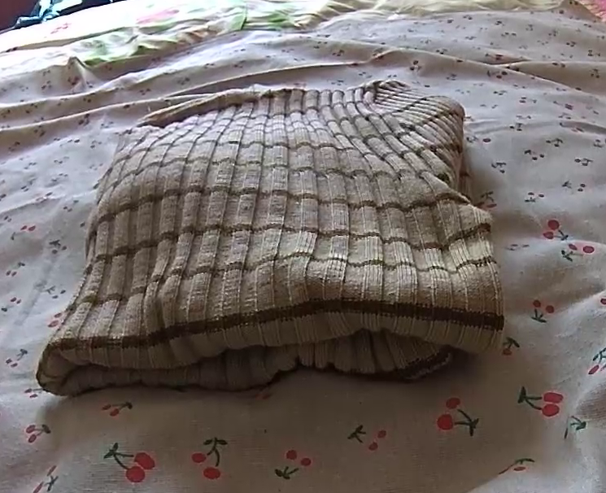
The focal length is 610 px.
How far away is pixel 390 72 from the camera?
0.559m

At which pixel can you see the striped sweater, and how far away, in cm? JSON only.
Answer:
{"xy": [278, 245], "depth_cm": 24.0}

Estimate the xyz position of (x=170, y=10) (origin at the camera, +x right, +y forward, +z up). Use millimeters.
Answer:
(-231, 991, 421)

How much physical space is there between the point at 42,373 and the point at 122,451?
0.057m

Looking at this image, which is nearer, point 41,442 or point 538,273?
point 41,442

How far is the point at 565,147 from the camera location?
15.04 inches

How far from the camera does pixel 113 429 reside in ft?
0.692

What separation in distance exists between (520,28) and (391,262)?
0.563 metres

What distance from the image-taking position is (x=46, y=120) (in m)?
0.582

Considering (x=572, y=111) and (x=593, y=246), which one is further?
(x=572, y=111)

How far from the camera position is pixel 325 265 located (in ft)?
0.729

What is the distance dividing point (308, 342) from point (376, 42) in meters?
0.501

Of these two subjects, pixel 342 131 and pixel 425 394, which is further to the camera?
pixel 342 131

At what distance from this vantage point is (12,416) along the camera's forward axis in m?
0.233

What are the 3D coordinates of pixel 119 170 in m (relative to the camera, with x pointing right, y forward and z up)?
(-0.097, 0.312, 0.043)

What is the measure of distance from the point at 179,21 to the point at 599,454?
80.0cm

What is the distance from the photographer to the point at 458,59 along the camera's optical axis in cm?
55.6

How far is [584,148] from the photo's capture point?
37.8 cm
